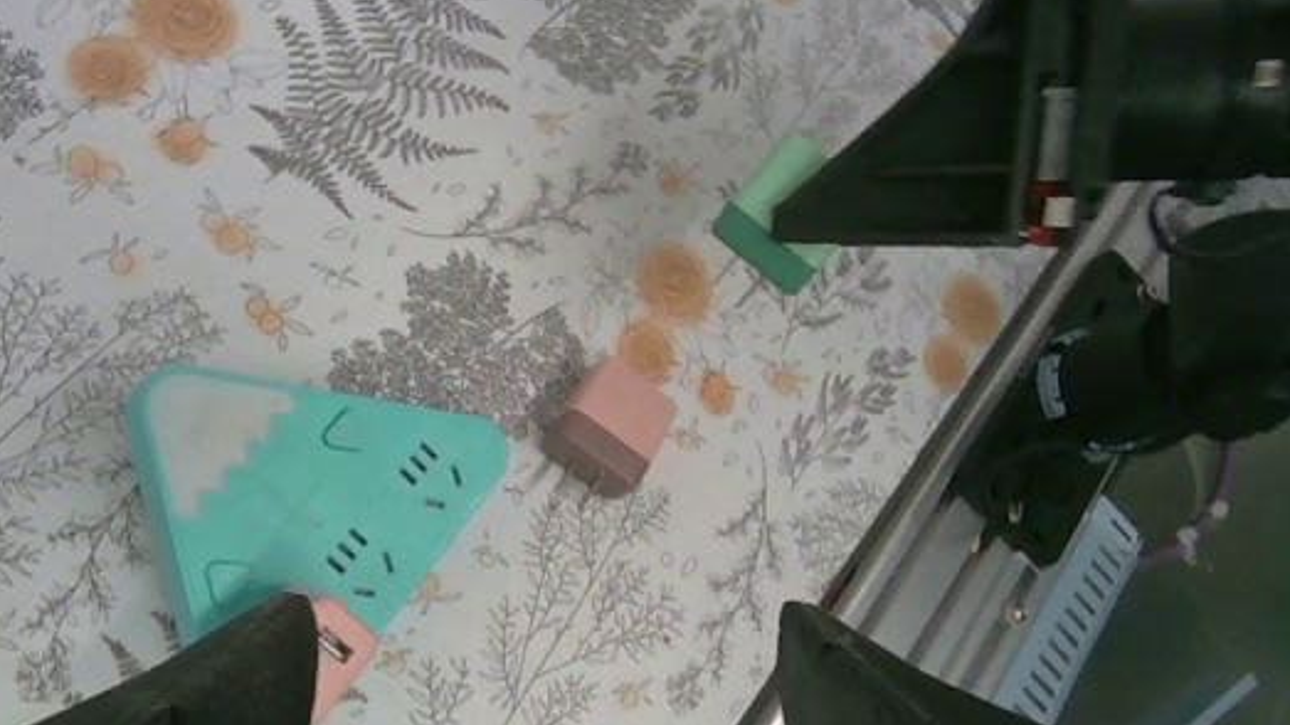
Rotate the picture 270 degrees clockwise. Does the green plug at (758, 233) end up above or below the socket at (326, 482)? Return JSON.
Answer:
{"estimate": "above"}
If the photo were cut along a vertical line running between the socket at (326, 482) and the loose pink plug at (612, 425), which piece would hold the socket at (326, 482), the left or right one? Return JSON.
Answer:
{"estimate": "left"}
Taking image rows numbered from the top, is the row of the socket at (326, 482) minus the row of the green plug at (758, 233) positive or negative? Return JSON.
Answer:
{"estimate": "positive"}
